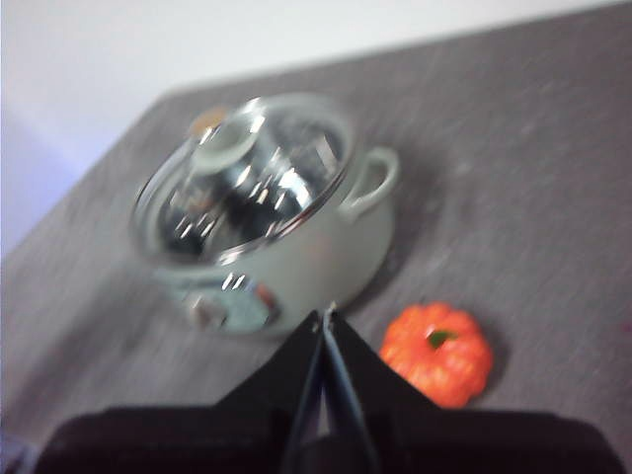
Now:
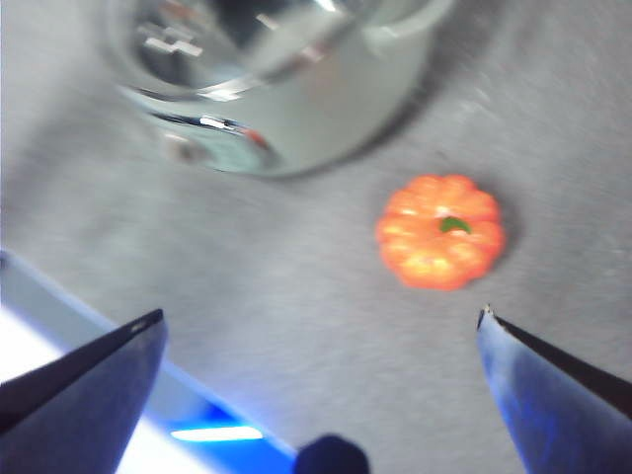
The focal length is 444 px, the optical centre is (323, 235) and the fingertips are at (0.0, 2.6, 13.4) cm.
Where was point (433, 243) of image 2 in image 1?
[429, 358]
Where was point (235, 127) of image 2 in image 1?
[249, 285]
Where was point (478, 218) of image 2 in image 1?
[462, 330]
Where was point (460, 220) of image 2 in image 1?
[446, 333]
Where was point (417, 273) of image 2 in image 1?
[421, 385]
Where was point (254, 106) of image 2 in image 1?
[262, 263]
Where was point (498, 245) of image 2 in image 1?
[487, 359]
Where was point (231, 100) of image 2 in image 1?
[245, 259]
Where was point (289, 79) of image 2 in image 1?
[287, 241]
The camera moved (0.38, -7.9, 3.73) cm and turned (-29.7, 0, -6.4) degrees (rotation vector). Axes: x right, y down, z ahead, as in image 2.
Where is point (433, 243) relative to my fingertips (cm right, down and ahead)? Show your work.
In image 1: (429, 358)
Lens distortion: small
Corrected for the turn = (429, 358) rotated by (29.7, 0, 6.4) degrees = (427, 134)
Parallax in y = 134 − 243 = -109 px
Pixels from centre = 134 − 235 = -101 px
Depth = (focal length × move down − pixels from centre × move ahead) ÷ parallax = (444 × (-7.9) − (-101) × 3.73) ÷ (-109) = (-3507.6 − (-376.73)) ÷ (-109) = -3130.87 ÷ (-109) = 28.7 cm
Right of the camera = (x − centre x) × depth ÷ focal length = (433 − 323) × 28.7 ÷ 444 = 7.1 cm
Down from the camera = (y − centre y) × depth ÷ focal length = (243 − 235) × 28.7 ÷ 444 = 0.5 cm
From the fingertips = (right, down, depth) − fingertips = (7.1, 0.5, 28.7) − (0.0, 2.6, 13.4) = (7.1, -2.1, 15.3) cm
Between the fingers? no
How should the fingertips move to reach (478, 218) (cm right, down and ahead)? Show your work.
In image 1: (462, 330)
Lens distortion: small
Corrected for the turn = (462, 330) rotated by (29.7, 0, 6.4) degrees = (466, 110)
Parallax in y = 110 − 218 = -108 px
Pixels from centre = 110 − 235 = -125 px
Depth = (focal length × move down − pixels from centre × move ahead) ÷ parallax = (444 × (-7.9) − (-125) × 3.73) ÷ (-108) = (-3507.6 − (-466.25)) ÷ (-108) = -3041.35 ÷ (-108) = 28.2 cm
Right of the camera = (x − centre x) × depth ÷ focal length = (478 − 323) × 28.2 ÷ 444 = 9.8 cm
Down from the camera = (y − centre y) × depth ÷ focal length = (218 − 235) × 28.2 ÷ 444 = -1.1 cm
From the fingertips = (right, down, depth) − fingertips = (9.8, -1.1, 28.2) − (0.0, 2.6, 13.4) = (9.8, -3.7, 14.8) cm
Between the fingers? no
